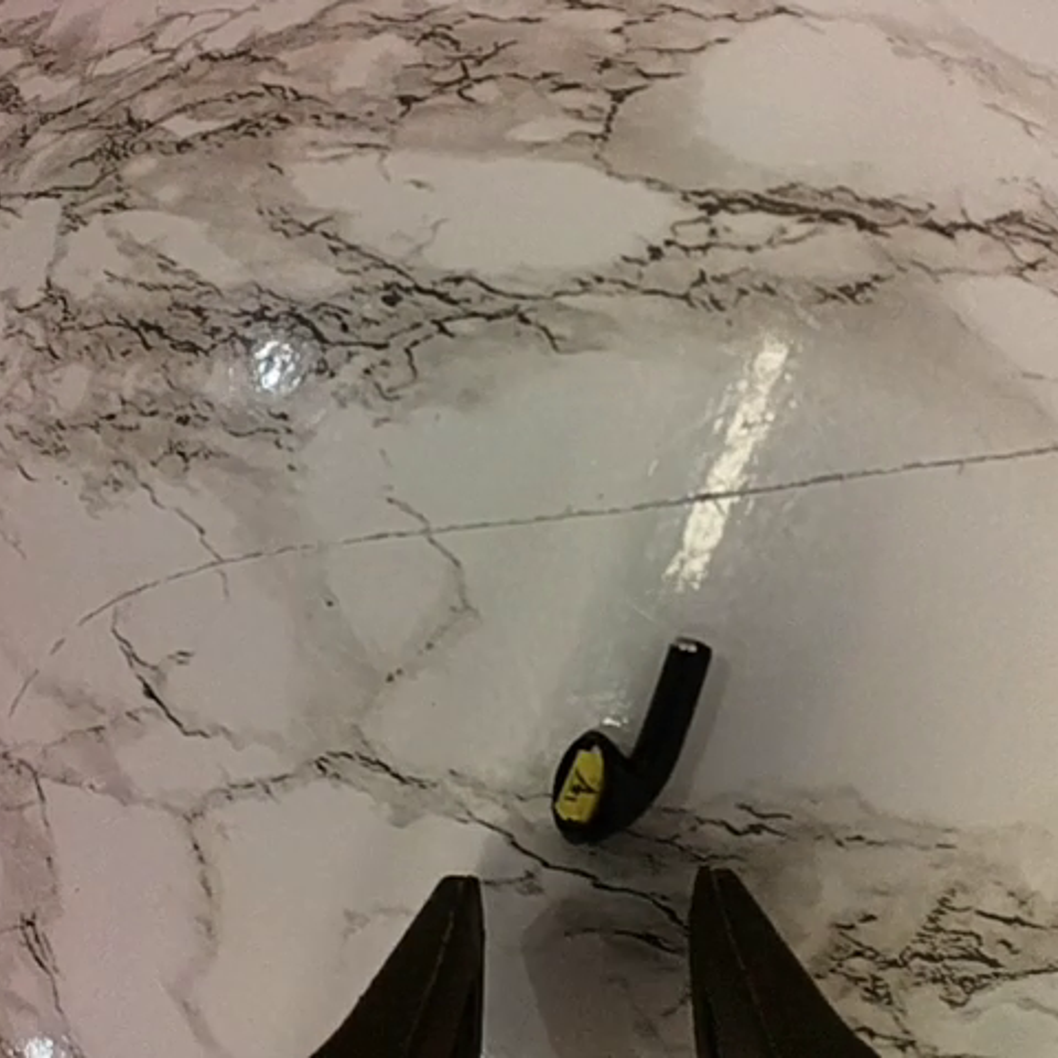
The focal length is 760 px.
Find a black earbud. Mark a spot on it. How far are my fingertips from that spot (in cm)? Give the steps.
Where the fingertips would meet: pixel (588, 908), depth ≈ 9.4 cm
Black earbud: pixel (602, 792), depth ≈ 9.6 cm
Ahead = object depth - fingertip depth = 9.6 - 9.4 = 0.2 cm
Right of the fingertips ≈ 0.2 cm
Down from the fingertips ≈ -1.7 cm
Straight-line distance = √(ahead² + right² + down²) = √(0.2² + 0.2² + (-1.7)²) = 1.7 cm
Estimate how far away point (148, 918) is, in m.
0.111
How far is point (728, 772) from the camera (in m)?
0.103
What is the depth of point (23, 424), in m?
0.132
